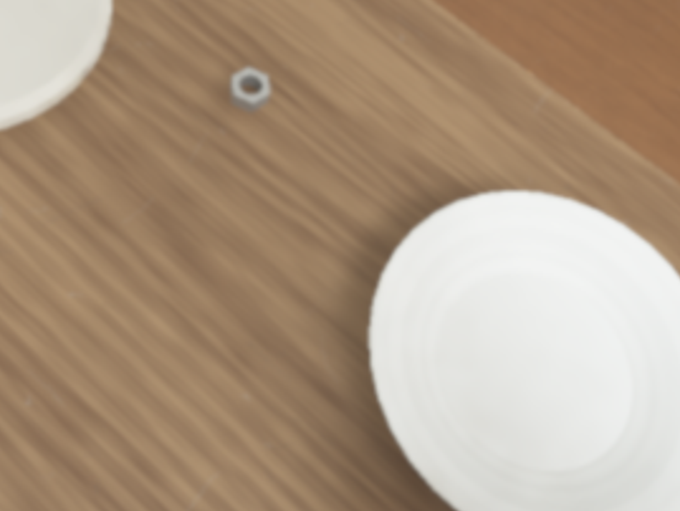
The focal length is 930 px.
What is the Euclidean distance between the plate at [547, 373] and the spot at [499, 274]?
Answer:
Measured in 3D, the distance from the plate at [547, 373] to the spot at [499, 274] is 52 mm.
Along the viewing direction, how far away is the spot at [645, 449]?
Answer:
The camera sees the spot at [645, 449] at a depth of 456 mm.
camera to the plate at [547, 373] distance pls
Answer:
The distance between the camera and the plate at [547, 373] comes out to 465 mm.
